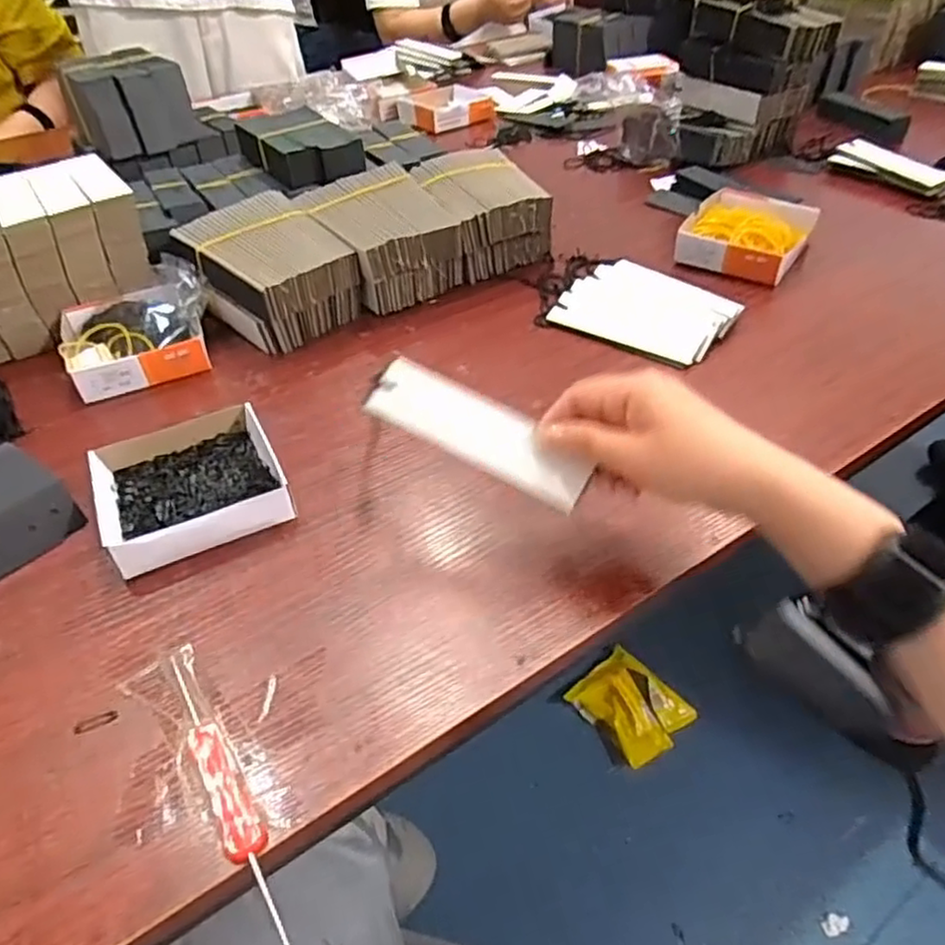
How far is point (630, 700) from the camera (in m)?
1.024
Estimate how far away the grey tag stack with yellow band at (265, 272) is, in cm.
58.4
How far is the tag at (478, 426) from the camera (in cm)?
36.4
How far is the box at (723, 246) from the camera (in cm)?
63.5
